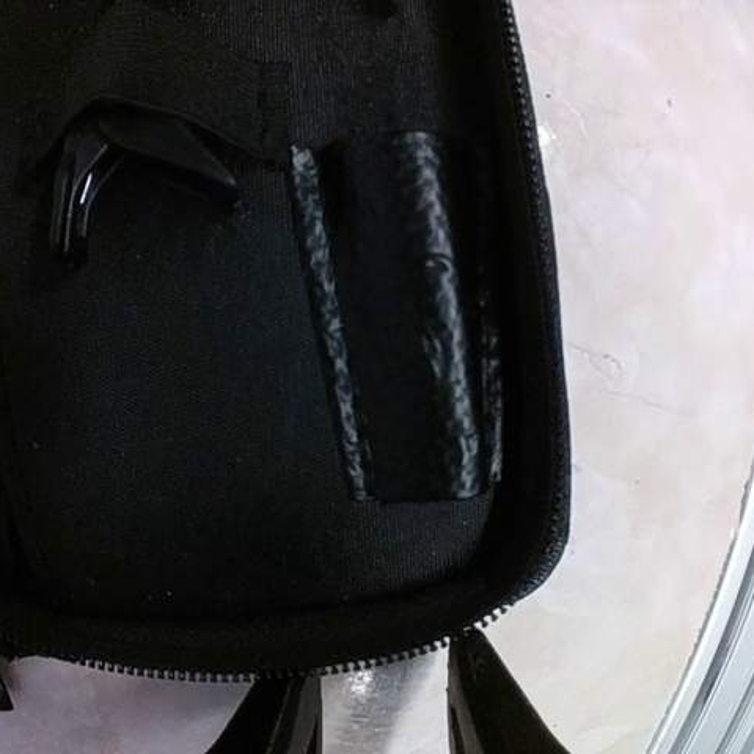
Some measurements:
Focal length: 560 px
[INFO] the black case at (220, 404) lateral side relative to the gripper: Left
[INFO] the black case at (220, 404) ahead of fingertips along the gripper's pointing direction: 0.5in
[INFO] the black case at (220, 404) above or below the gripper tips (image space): Above
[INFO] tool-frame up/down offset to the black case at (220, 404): Up 1.8in
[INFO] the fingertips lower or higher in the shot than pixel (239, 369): Lower
